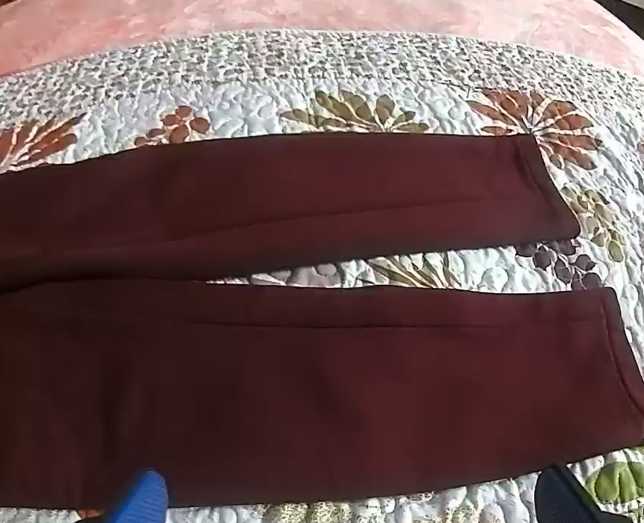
The surface at column 634, row 120 sits twenty-one inches from the camera.
Relative to the camera, the pants at column 202, row 351 sits at a depth of twelve inches.
Between the surface at column 588, row 43 and the surface at column 247, row 152, the more distant from the lens is the surface at column 588, row 43.
The distance from the camera to the surface at column 391, row 440 is ten inches.
From where the picture was taken, the surface at column 348, row 423 is about eleven inches away.
From where the picture was taken, the surface at column 523, row 41 is about twenty-six inches away.
